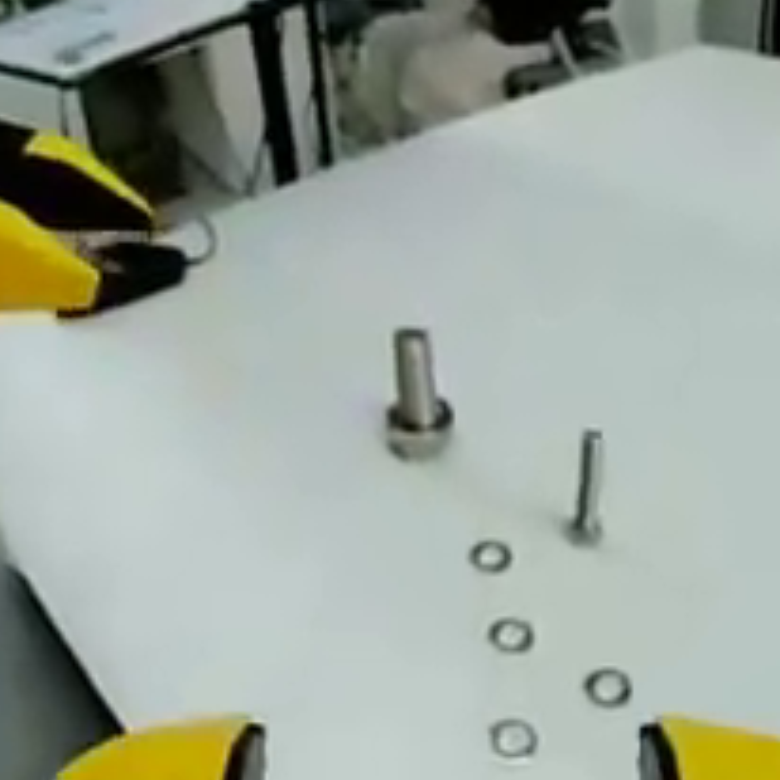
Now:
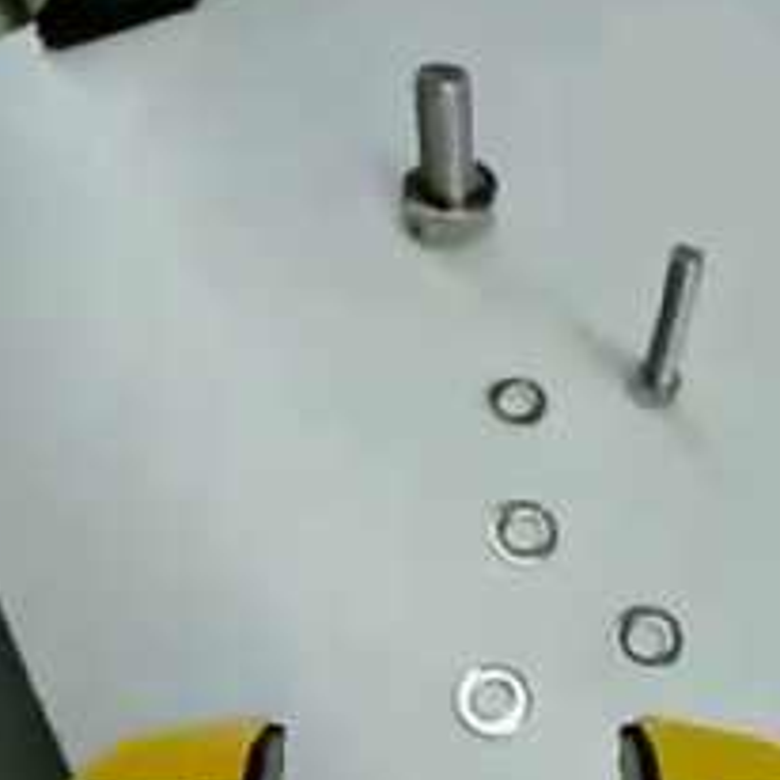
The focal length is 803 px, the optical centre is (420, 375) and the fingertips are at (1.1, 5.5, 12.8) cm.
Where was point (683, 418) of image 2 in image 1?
[616, 551]
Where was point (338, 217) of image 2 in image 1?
[333, 445]
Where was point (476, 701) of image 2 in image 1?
[497, 744]
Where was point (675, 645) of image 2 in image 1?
[625, 691]
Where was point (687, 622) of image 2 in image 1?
[632, 676]
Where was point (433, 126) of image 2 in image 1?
[406, 374]
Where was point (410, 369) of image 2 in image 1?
[402, 546]
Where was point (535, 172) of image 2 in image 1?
[479, 397]
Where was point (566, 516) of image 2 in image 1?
[538, 624]
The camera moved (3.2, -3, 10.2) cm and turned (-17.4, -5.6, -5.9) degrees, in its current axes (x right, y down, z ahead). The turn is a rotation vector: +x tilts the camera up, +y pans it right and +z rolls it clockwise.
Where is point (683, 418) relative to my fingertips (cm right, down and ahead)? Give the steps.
Same point in image 1: (616, 551)
Lens distortion: too large to triangulate
Estimated depth ≈ 23.7 cm
Right of the camera ≈ 8.1 cm
Down from the camera ≈ 1.3 cm
Offset = (right, down, depth) - fingertips = (8.1, 1.3, 23.7) - (1.1, 5.5, 12.8) = (7.0, -4.2, 10.9) cm
Between the fingers? no
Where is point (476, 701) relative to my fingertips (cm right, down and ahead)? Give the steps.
Same point in image 1: (497, 744)
Lens distortion: too large to triangulate
Estimated depth ≈ 18.9 cm
Right of the camera ≈ 1.4 cm
Down from the camera ≈ 8.2 cm
Offset = (right, down, depth) - fingertips = (1.4, 8.2, 18.9) - (1.1, 5.5, 12.8) = (0.3, 2.7, 6.1) cm
Between the fingers? no
